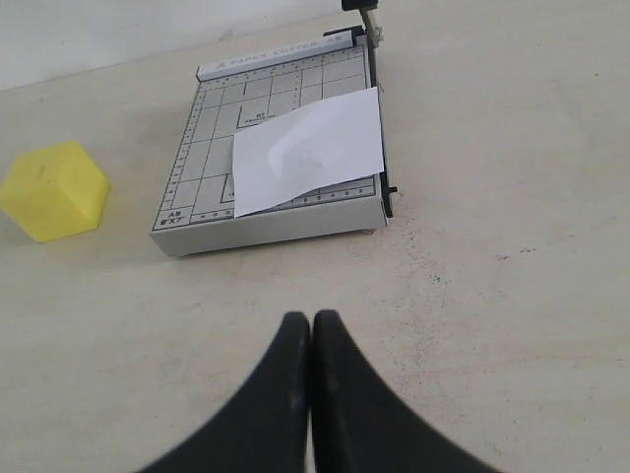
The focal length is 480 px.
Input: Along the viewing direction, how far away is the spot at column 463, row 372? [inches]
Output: about 10.9 in
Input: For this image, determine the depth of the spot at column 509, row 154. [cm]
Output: about 37.7 cm
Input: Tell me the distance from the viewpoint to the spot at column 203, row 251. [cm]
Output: about 38.5 cm
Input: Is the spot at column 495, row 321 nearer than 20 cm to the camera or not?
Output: no
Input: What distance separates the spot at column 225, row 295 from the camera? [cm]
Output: about 36.0 cm
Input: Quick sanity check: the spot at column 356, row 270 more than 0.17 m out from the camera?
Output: yes
